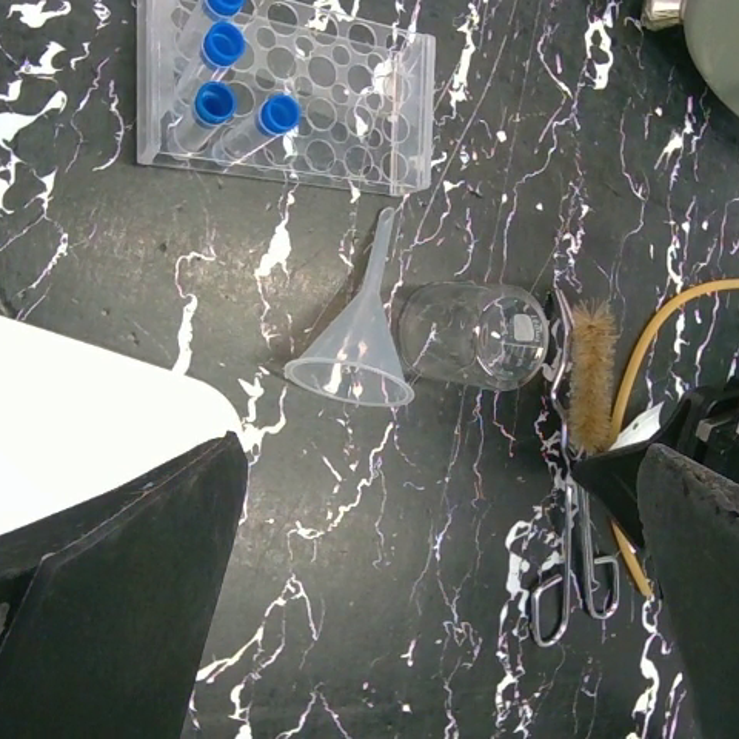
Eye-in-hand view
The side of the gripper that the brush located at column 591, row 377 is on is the right.
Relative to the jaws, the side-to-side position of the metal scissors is 80 mm right.
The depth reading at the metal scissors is 451 mm.
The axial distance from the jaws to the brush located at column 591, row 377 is 176 mm.
